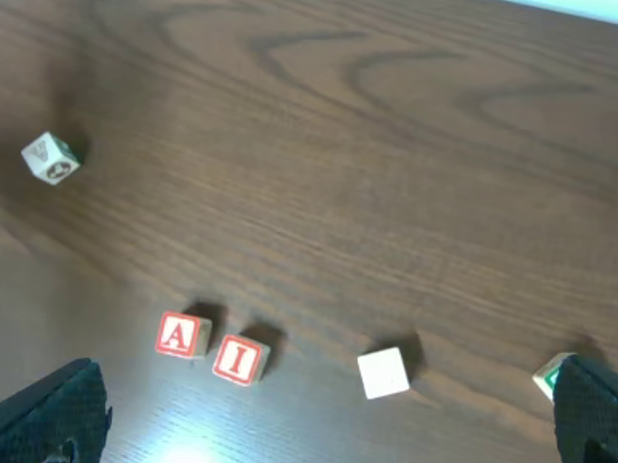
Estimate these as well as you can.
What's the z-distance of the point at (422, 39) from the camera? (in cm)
Depth: 45.4 cm.
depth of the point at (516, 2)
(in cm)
Looks like 44.9 cm.
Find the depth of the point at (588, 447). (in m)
Estimated at 0.082 m.
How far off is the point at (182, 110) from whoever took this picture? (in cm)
It's roughly 47.7 cm from the lens.
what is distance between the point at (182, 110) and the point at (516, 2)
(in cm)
Somewhere around 31.8 cm.
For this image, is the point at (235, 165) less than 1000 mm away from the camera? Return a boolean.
True
